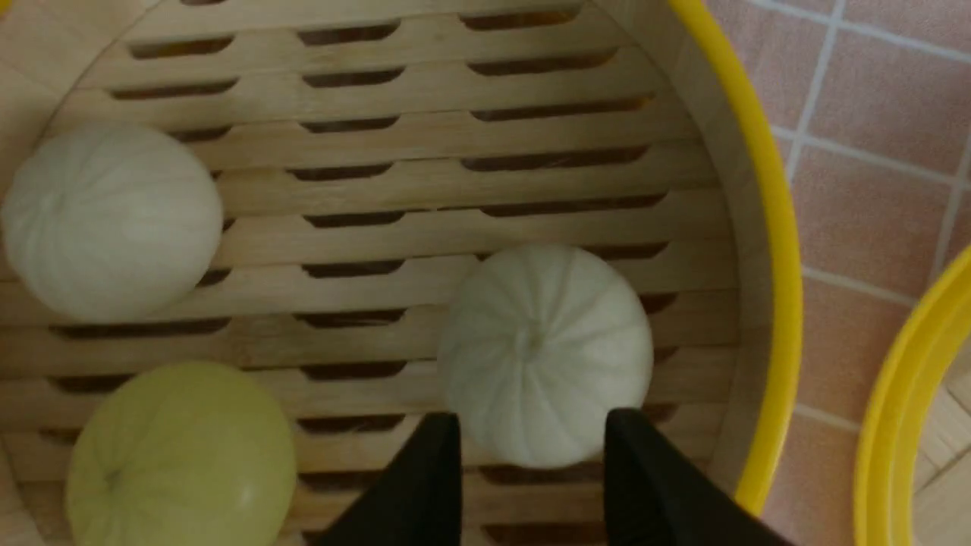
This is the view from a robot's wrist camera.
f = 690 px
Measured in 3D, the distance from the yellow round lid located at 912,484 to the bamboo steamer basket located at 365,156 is 7.0 inches.
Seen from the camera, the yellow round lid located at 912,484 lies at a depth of 7.4 inches.
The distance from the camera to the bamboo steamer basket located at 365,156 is 8.0 inches.
